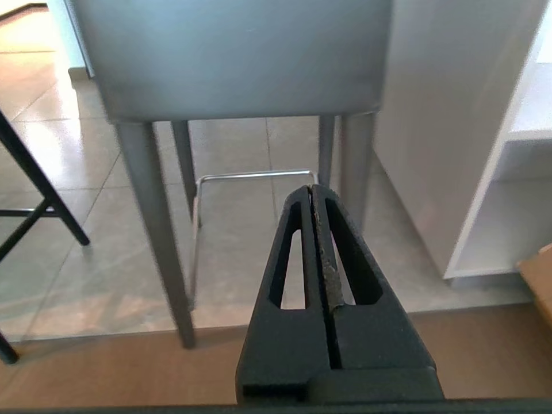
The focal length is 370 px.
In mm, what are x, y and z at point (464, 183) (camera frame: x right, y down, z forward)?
(363, -45, 704)

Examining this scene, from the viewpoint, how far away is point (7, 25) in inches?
122.05

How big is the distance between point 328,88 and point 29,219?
785mm

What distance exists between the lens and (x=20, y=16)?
10.702 feet

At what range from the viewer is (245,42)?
0.443 meters

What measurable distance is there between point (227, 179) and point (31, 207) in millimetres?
655

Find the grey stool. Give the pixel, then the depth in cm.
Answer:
[233, 57], 45.3 cm

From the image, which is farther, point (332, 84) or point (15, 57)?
point (15, 57)

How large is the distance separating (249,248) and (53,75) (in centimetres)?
190.8

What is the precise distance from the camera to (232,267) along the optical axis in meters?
0.989

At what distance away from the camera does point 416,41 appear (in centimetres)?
87.1

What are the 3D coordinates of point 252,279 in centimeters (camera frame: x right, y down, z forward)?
(-6.0, 18.5, 95.4)

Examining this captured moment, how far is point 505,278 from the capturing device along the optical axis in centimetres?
92.4

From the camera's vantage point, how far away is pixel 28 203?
1248 mm

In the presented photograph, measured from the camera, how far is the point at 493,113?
0.594 metres

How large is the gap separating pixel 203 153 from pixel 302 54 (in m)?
1.056

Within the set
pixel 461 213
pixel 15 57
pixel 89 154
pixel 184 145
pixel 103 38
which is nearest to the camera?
pixel 103 38
